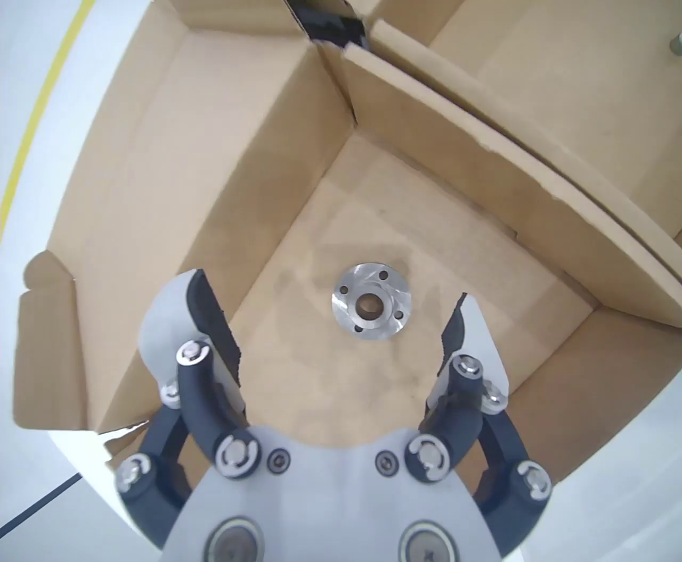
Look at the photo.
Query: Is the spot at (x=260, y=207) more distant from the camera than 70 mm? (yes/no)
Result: Yes.
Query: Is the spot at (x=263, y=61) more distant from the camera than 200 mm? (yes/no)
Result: No.
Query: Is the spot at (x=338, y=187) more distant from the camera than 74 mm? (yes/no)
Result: Yes.
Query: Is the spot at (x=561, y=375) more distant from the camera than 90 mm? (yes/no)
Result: Yes.
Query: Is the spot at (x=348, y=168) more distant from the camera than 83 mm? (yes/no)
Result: Yes.
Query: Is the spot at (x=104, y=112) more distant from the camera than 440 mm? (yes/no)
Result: No.
